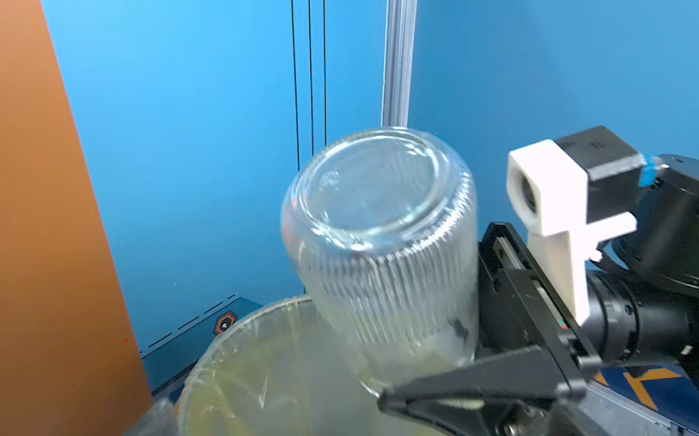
[request] Could you check which is nearer to the camera, the spot at pixel (602, 206) or the spot at pixel (62, 95)?
1: the spot at pixel (602, 206) 2: the spot at pixel (62, 95)
[reply] 1
[request] How far are the spot at pixel (591, 20) and the spot at pixel (85, 141) from each other?
1: 40.6 in 2: 58.7 in 3: 84.8 in 4: 28.1 in
[reply] 4
[request] Okay, the spot at pixel (54, 328) versus the spot at pixel (591, 20): which one's closer to the camera?
1: the spot at pixel (591, 20) 2: the spot at pixel (54, 328)
[reply] 2
[request] What distance separates the spot at pixel (85, 141) from the camera?
1: 76.2 in 2: 36.0 in 3: 17.0 in 4: 161.1 in
[reply] 3
